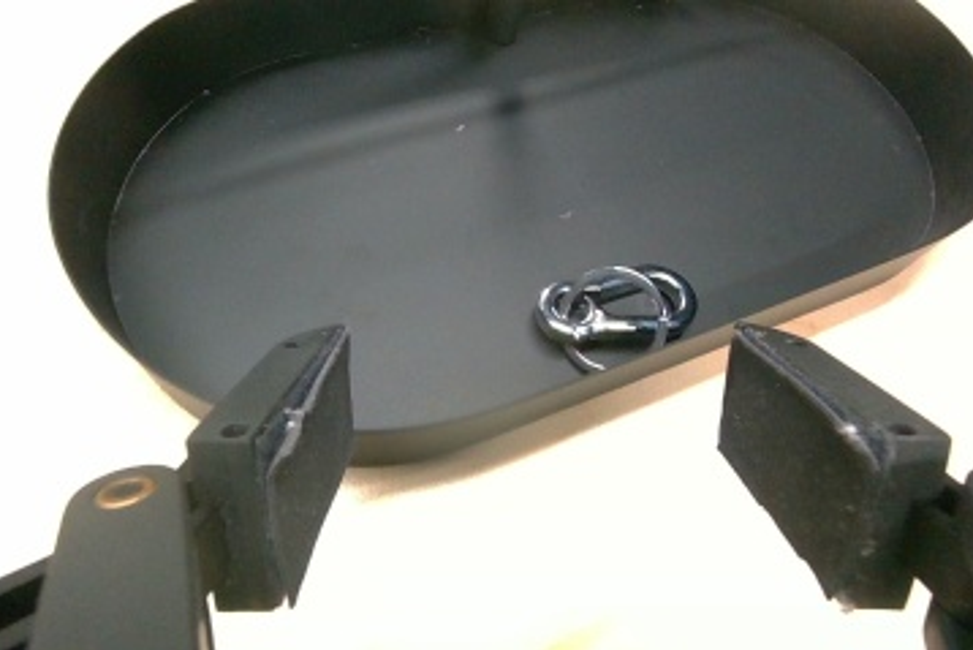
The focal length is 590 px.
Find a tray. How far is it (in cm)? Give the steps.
Location: (362, 164)
Edge pixels: (55, 232), (949, 232)
Span in pixels = 949 - 55 = 894 px
Physical span ≈ 26.5 cm
Distance from the camera = focal length * physical span / span in pixels = 590 * 26.5 / 894 = 17.5 cm
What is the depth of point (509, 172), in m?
0.195
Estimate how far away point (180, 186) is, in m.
0.177
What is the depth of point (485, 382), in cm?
16.1
